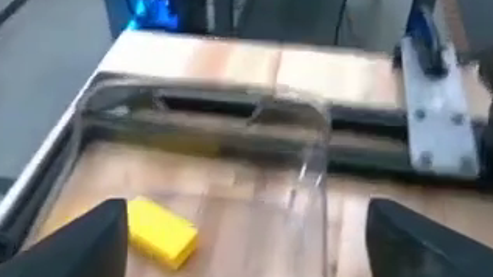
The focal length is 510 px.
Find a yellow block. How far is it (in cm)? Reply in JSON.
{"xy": [162, 232], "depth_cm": 36.3}
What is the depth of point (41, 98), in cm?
192.2
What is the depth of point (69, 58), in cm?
213.1
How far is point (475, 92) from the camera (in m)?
0.481
